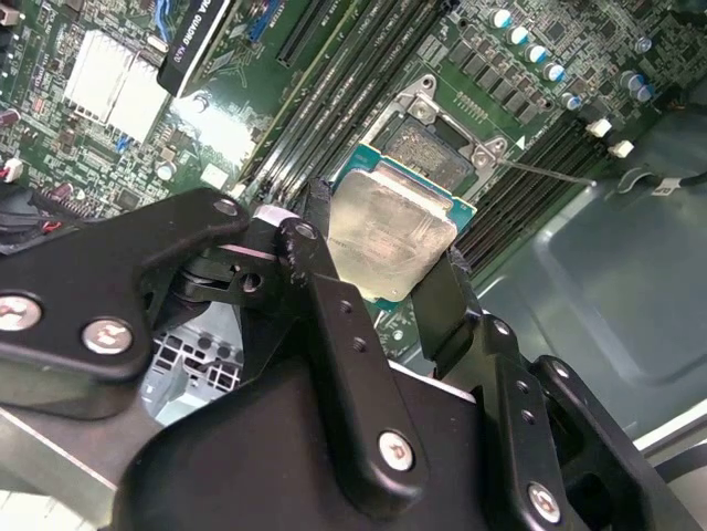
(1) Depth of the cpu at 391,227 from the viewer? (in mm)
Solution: around 142 mm
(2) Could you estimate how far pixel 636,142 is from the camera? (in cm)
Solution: around 25.3 cm
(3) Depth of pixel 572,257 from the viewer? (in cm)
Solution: around 25.4 cm
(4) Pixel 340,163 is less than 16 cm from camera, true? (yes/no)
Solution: no
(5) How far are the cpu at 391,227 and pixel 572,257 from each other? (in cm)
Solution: around 16.1 cm
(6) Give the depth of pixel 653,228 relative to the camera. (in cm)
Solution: around 22.0 cm
